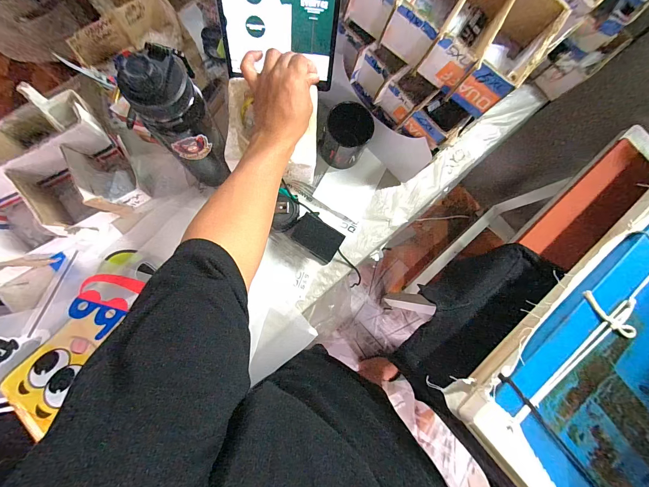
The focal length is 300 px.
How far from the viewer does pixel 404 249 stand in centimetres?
133.2

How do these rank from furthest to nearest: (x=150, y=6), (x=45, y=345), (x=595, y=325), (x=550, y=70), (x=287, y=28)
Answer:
(x=550, y=70), (x=150, y=6), (x=45, y=345), (x=287, y=28), (x=595, y=325)

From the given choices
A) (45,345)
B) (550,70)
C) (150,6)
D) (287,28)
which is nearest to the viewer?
(287,28)

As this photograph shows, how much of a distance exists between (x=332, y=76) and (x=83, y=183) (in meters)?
0.431

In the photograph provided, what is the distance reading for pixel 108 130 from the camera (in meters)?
0.562

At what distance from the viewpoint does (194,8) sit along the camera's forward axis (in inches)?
22.18

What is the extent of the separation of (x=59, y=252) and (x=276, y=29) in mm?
501

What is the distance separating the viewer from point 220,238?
0.306 meters

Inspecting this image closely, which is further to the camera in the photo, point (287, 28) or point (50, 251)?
point (50, 251)

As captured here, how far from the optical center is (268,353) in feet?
1.673

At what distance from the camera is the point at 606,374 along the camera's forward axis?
319 millimetres

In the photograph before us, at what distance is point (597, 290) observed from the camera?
0.331 meters

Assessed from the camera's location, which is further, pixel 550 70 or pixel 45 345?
pixel 550 70

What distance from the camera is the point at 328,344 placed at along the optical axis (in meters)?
1.235

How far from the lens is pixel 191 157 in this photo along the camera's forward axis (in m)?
0.413

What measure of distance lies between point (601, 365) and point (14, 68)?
216.7cm

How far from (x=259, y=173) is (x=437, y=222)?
1141mm

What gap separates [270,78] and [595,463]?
56.6 centimetres

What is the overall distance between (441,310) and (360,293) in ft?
2.778

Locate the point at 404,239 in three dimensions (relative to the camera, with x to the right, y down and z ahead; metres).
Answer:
(0.358, -0.019, 1.335)

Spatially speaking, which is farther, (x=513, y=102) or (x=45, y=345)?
(x=513, y=102)

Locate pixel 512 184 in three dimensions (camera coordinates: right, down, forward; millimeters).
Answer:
(762, -238, 1207)

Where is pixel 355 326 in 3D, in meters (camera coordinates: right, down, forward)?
(0.132, 0.353, 1.264)
